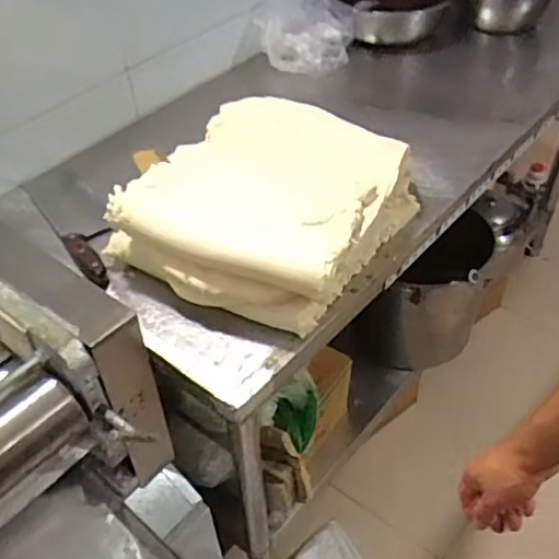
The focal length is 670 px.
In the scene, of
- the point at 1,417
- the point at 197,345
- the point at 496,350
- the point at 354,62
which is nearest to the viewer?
the point at 1,417

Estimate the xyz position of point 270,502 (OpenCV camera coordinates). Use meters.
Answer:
(-0.016, 0.427, 1.263)

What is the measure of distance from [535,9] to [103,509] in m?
1.307

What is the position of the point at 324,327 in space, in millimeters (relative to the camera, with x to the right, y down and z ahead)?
(61, 66, 903)

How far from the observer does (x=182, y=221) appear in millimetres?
893

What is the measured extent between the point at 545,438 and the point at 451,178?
63.1 cm

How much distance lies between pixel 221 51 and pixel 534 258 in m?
1.136

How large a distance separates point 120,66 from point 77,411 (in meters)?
0.658

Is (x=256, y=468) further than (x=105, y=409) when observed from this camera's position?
Yes

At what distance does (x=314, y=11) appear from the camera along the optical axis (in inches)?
55.87

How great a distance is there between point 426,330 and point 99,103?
0.827m

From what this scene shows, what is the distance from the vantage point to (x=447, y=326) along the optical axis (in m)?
1.524

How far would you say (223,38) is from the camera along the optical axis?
130.7 cm

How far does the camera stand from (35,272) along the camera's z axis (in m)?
0.919

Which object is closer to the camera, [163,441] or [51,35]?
[163,441]

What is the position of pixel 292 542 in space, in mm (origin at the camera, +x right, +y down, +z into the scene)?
(30, 584, 1458)

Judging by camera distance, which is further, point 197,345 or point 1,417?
point 197,345

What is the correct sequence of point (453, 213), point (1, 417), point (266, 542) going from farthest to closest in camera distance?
1. point (266, 542)
2. point (453, 213)
3. point (1, 417)

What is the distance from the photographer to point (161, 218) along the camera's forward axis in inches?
34.81

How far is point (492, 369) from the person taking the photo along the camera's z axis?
1.923m

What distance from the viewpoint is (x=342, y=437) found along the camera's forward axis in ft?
4.875

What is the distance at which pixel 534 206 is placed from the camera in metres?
1.663

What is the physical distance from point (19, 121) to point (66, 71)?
0.403ft
